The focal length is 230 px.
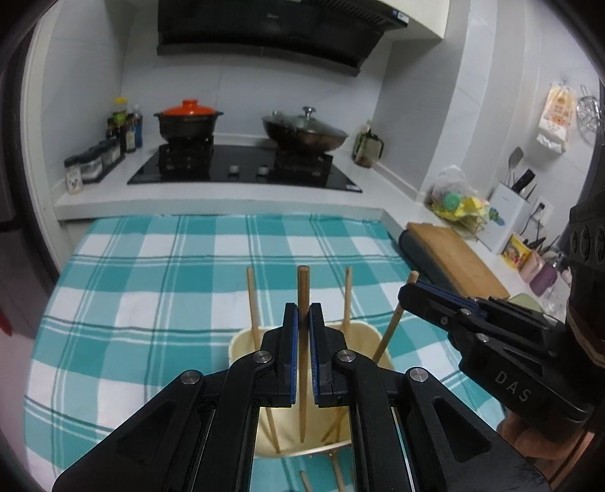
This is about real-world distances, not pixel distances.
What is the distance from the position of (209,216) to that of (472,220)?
2.784 ft

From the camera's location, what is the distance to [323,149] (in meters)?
0.743

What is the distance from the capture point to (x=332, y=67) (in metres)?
0.786

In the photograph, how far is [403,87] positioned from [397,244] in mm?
746

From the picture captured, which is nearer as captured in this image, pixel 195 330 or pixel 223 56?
pixel 195 330

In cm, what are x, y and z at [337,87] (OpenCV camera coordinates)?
(17.3, -77.0, 90.2)

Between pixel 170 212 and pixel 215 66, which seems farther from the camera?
pixel 215 66

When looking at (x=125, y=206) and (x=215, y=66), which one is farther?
(x=215, y=66)

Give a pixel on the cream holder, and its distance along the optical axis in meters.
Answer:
(242, 343), 0.205 meters

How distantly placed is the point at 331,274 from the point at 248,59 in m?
0.944

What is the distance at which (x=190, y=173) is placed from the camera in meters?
0.610

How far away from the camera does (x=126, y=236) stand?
1.420 ft

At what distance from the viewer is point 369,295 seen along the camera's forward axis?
454 millimetres

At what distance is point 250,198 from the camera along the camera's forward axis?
22.28 inches

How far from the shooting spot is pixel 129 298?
32.1 cm

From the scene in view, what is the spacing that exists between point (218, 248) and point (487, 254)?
2.821 feet

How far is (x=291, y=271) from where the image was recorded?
46.7 cm

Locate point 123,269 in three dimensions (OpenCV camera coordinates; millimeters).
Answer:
(-350, 36, 364)
